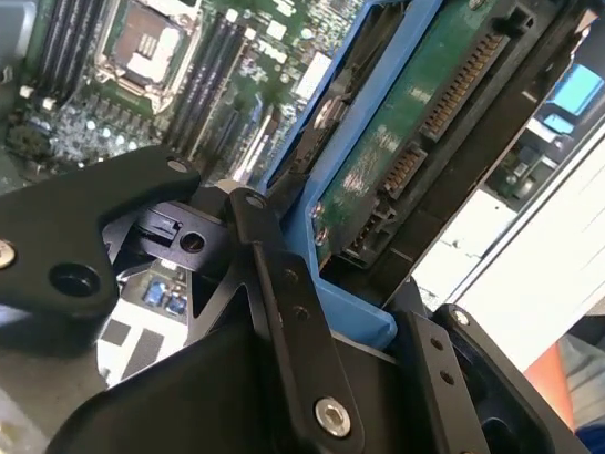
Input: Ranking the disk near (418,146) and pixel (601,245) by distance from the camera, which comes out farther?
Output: pixel (601,245)
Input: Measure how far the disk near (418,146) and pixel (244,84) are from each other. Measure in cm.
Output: 33.5
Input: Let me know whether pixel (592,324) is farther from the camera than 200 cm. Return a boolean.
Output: False
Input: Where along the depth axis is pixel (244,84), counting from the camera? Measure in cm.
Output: 41.4
